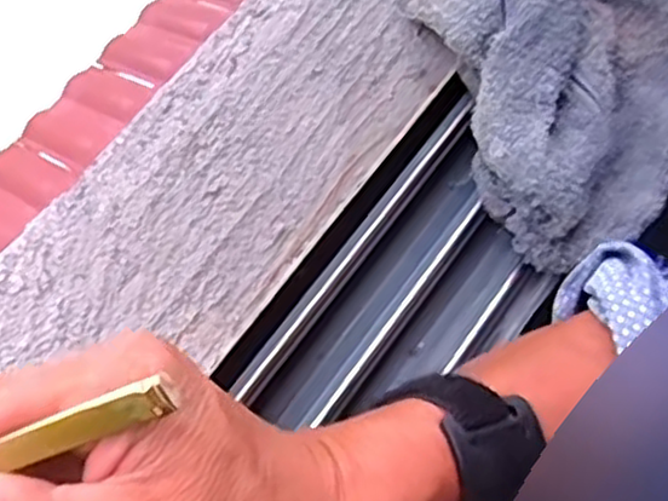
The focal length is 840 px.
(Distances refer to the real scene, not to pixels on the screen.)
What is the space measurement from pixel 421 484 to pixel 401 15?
0.268 meters

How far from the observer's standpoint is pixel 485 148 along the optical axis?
1.217 ft

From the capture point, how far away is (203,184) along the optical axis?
0.403m

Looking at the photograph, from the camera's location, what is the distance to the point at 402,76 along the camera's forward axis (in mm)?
442

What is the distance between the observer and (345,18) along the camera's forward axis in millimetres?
445

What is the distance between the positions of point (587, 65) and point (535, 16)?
4.0 centimetres

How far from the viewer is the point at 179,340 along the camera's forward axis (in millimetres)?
382

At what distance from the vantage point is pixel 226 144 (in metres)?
0.412

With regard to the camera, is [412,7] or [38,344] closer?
[38,344]

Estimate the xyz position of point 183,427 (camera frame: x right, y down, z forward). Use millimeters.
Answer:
(-42, 49, 230)

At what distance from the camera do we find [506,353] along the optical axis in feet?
1.077

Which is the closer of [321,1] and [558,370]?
[558,370]

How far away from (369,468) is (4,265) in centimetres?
20.4

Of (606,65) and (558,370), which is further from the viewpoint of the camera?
(606,65)

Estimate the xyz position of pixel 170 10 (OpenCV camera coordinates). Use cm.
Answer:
(-32.6, -47.7, 164.0)

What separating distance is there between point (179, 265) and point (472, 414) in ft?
0.541

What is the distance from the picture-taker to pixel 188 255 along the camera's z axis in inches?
15.41

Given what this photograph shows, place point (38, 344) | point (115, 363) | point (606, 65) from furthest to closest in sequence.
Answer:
point (606, 65), point (38, 344), point (115, 363)

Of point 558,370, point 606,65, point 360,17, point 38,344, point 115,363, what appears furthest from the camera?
point 360,17

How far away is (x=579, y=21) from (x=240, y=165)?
0.173 meters

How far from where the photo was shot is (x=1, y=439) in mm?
221

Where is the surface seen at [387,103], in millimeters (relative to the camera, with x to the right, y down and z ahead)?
(28, -76, 434)

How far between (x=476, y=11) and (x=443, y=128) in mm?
59
